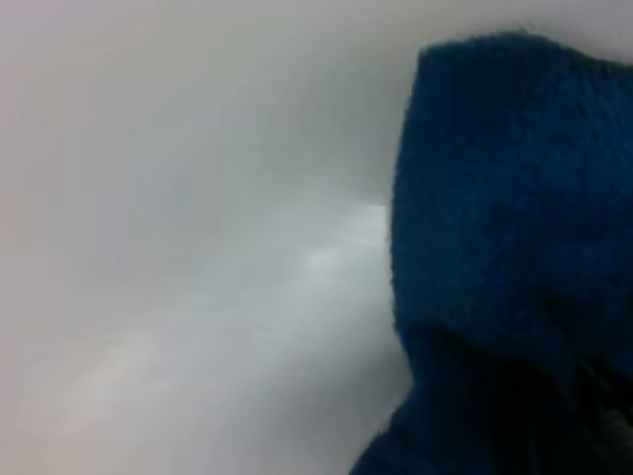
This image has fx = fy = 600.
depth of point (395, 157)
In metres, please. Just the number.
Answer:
0.116
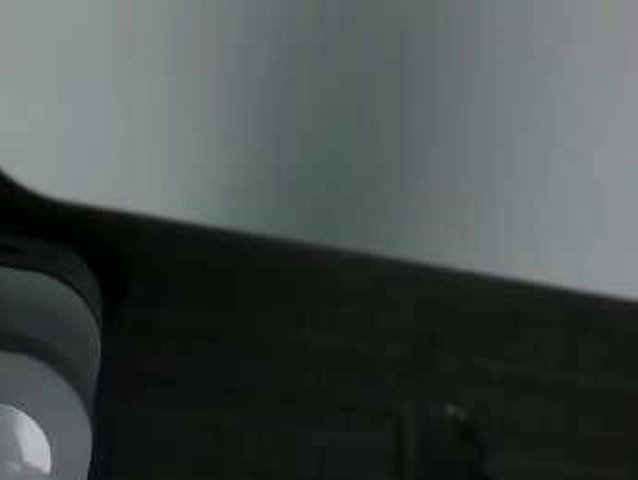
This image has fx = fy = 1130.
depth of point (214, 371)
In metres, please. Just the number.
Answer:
1.551
